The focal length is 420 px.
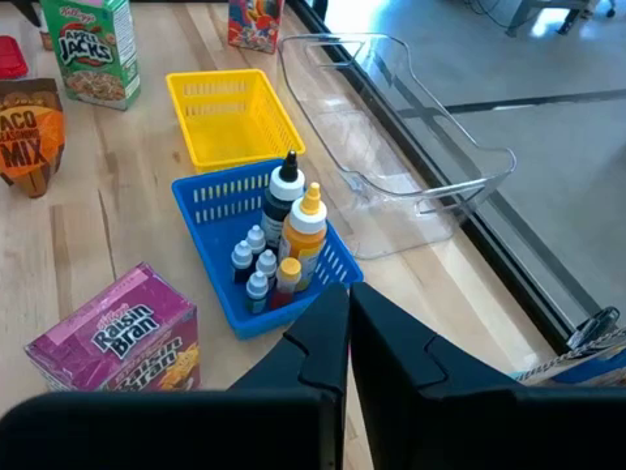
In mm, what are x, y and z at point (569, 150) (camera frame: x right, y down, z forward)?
(1322, -433, 2167)

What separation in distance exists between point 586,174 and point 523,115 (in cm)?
46.7

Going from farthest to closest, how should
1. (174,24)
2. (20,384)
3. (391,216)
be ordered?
(174,24) → (391,216) → (20,384)

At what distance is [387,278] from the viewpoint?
41.7cm

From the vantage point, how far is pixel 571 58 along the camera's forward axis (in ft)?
9.472

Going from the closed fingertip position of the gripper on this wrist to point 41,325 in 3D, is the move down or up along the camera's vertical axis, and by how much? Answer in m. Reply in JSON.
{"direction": "down", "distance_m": 0.052}

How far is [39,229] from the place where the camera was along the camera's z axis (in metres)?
0.379

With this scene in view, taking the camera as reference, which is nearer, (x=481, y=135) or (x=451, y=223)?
(x=451, y=223)

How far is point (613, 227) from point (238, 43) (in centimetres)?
189.7

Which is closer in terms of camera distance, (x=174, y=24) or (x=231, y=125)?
(x=231, y=125)

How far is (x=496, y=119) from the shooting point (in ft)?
7.286

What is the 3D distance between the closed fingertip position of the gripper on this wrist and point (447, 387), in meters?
0.051

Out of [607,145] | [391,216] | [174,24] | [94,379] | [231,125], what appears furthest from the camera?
[607,145]

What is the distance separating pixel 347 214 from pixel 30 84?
30.4 centimetres

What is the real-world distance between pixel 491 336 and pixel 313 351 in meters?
0.375

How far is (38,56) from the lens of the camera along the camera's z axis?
0.534 metres

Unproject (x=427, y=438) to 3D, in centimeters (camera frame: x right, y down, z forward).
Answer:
(1.5, 2.7, 5.6)

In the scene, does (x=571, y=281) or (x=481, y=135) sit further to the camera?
(x=481, y=135)

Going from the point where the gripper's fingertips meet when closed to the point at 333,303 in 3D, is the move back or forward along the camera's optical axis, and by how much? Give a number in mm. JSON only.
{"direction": "back", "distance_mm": 17}

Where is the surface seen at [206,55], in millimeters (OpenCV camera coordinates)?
(-152, -257, 607)

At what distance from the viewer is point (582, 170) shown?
207.9 cm

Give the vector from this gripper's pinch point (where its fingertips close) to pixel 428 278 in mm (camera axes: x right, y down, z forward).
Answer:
(105, 26, 317)

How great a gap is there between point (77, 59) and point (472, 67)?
100.41 inches

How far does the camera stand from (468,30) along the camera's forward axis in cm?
287.2

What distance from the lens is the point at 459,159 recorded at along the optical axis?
0.498m

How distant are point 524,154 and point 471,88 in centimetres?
55.1

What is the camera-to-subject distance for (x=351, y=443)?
31.5 centimetres
